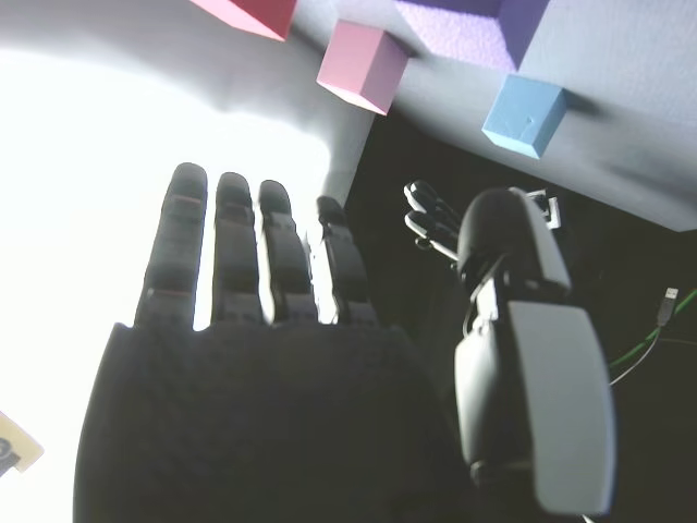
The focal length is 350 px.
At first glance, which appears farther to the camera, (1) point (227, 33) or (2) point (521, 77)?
(1) point (227, 33)

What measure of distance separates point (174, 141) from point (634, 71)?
46.9 centimetres

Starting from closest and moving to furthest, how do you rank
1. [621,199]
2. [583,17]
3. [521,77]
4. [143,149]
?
[583,17], [521,77], [143,149], [621,199]

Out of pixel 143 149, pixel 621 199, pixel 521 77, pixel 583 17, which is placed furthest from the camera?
pixel 621 199

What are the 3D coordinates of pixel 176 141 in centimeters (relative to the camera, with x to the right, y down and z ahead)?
(-22.4, -18.1, 44.0)

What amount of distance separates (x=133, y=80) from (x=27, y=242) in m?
0.22

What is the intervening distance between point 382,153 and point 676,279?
729mm

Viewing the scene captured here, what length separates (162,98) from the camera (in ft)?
1.34

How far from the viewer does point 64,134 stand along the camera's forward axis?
35.8cm

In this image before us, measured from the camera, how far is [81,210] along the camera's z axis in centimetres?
39.9

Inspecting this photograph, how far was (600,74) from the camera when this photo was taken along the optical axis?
8.97 inches

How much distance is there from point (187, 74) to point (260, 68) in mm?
106

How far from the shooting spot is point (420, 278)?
2.971ft

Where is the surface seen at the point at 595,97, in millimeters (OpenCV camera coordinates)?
(198, -148, 267)

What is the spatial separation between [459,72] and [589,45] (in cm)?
19.7

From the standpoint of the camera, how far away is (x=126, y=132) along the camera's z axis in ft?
1.30

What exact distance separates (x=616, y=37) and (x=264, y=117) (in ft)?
1.49

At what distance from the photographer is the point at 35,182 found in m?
0.36

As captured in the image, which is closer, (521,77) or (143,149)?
(521,77)

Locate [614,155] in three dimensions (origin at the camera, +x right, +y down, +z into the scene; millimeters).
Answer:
(312, -148, 393)

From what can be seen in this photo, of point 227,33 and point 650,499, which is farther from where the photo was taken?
point 650,499

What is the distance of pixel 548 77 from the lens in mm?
271

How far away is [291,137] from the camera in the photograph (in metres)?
0.58
